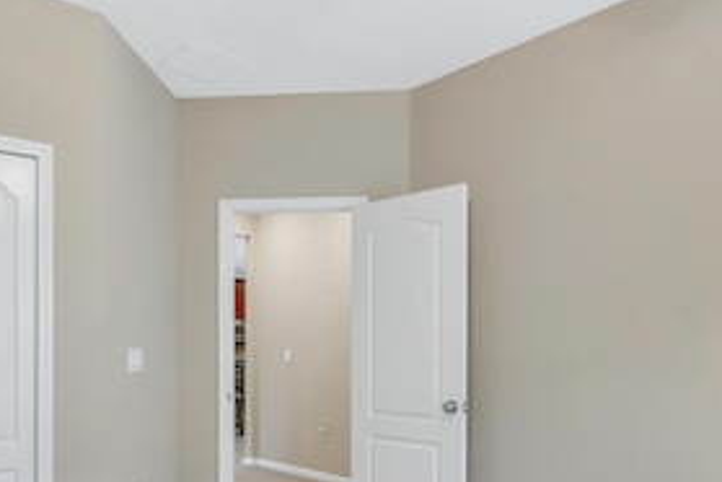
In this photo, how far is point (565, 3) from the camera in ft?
10.4

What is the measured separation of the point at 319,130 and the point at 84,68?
142 centimetres

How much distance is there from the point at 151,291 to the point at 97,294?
621mm

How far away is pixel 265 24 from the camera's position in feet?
10.6

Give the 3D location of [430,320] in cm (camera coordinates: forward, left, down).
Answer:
(351, -36, 44)

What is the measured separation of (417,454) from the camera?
345cm

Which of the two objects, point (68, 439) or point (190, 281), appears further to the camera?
point (190, 281)

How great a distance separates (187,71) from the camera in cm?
370

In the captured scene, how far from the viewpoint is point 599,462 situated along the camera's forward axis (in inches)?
117

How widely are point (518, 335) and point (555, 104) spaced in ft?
3.69

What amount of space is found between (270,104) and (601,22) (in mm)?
1827

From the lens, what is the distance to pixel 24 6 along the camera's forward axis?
114 inches

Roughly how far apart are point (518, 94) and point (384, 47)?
2.34 ft

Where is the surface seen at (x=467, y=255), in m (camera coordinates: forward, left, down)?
(3.54, -0.54, 0.10)

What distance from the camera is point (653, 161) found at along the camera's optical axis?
2995 mm

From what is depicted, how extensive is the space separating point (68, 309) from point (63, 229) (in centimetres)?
35

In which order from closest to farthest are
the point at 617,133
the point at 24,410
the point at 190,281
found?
the point at 24,410, the point at 617,133, the point at 190,281

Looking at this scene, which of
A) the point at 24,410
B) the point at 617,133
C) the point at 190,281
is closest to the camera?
the point at 24,410

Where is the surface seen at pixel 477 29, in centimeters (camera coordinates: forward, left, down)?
(337, -53, -96)

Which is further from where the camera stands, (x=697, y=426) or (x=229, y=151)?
(x=229, y=151)

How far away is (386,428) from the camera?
3600mm

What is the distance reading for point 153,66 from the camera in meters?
3.66

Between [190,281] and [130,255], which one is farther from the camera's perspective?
[190,281]
